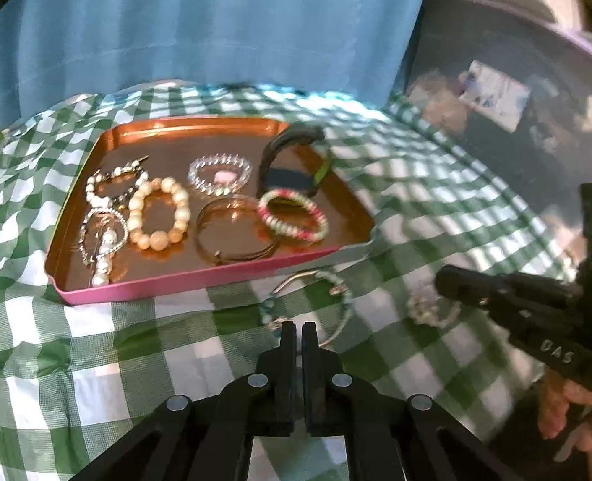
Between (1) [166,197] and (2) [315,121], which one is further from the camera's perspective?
(2) [315,121]

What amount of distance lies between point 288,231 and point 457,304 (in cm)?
15.3

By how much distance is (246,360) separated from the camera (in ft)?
0.400

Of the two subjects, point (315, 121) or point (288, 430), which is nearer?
point (288, 430)

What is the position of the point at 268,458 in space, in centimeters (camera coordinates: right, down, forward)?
(-1.3, 10.0, 8.7)

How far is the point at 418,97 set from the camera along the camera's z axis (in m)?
0.562

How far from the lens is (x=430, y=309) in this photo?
0.563 ft

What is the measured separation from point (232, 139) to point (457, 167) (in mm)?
437

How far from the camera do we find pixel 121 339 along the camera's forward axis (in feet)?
0.356

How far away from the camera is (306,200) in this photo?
0.691 feet

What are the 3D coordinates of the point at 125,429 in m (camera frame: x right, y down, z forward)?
(-0.082, 0.088, 0.078)

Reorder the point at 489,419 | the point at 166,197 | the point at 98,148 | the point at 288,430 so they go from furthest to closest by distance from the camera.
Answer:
the point at 98,148 > the point at 166,197 > the point at 489,419 > the point at 288,430

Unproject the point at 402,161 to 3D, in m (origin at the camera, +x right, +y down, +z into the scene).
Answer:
(0.156, -0.119, 0.347)

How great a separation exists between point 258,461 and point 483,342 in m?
0.188

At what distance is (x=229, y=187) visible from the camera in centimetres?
21.8

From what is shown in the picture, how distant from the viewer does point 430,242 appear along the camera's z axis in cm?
22.7

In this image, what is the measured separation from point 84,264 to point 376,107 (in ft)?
2.159

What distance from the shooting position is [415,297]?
0.178m

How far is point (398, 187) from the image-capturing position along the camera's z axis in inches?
11.21

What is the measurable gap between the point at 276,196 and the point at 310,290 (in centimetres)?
8.2

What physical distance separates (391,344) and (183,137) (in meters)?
0.317

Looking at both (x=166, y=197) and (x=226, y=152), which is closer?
(x=166, y=197)

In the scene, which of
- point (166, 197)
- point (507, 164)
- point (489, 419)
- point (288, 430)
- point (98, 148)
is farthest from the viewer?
point (507, 164)
